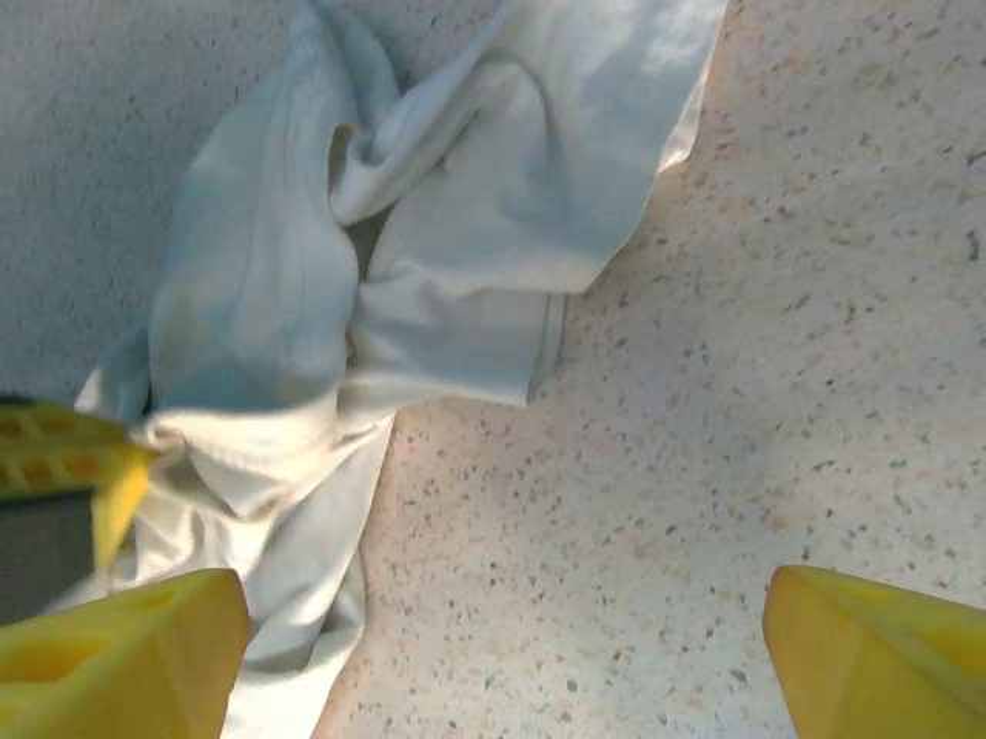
Input: Up or down, in the image from the gripper's camera, to point the fingers at the white fabric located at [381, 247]?
Output: Up.
Input: Tell me the distance from the viewpoint to the white fabric. No need to be exact.
Output: 21 cm.
Input: Is the target, the white fabric, left or right of where the fingers are?
Output: Left.
